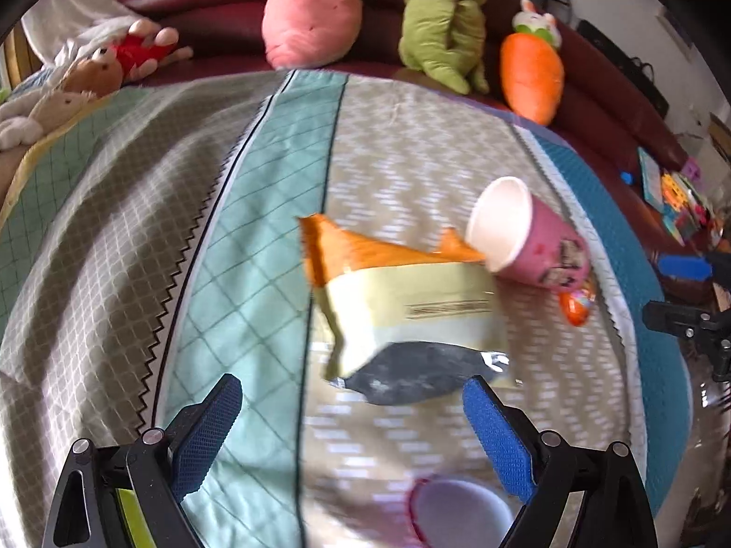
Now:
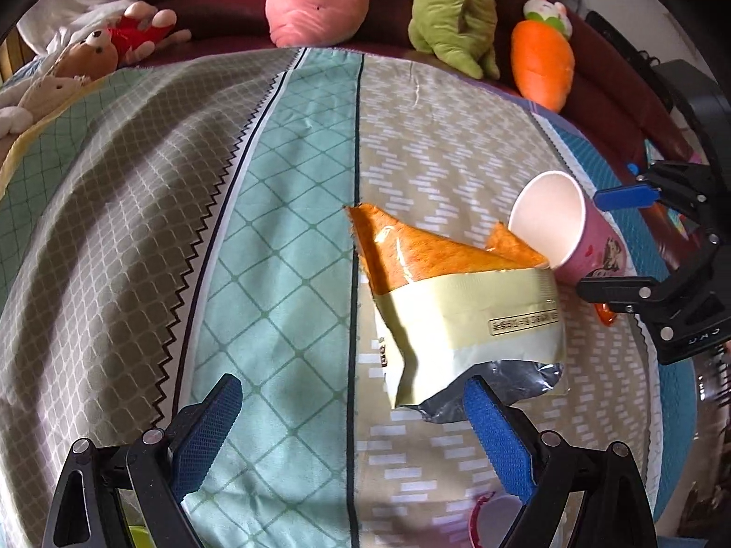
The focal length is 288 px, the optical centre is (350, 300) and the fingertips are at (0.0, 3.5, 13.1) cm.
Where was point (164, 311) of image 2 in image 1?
[155, 304]
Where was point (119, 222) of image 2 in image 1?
[122, 230]
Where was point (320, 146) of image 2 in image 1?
[296, 165]
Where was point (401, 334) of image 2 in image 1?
[333, 318]
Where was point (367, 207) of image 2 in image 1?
[316, 218]
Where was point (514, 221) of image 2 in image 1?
[474, 227]
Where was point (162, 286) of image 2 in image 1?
[155, 284]
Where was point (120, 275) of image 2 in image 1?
[121, 273]
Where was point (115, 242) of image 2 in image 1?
[118, 246]
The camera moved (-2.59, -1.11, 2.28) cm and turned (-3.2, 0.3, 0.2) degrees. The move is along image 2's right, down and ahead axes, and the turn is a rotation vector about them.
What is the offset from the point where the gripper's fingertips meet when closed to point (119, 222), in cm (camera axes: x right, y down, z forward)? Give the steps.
Match in image 1: (122, 230)
Lens distortion: too large to triangulate
Estimated depth ≈ 13.3 cm
Right of the camera ≈ -14.6 cm
Down from the camera ≈ -4.9 cm
Offset = (right, down, depth) − fingertips = (-14.6, -4.9, 13.3) − (0.0, 3.5, 13.1) = (-14.6, -8.4, 0.2) cm
Between the fingers? no
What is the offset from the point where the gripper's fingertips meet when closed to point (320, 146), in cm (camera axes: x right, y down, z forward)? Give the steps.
Match in image 1: (296, 165)
Lens distortion: too large to triangulate
Estimated depth ≈ 19.5 cm
Right of the camera ≈ -2.3 cm
Down from the camera ≈ -11.6 cm
Offset = (right, down, depth) − fingertips = (-2.3, -11.6, 19.5) − (0.0, 3.5, 13.1) = (-2.3, -15.1, 6.4) cm
Between the fingers? no
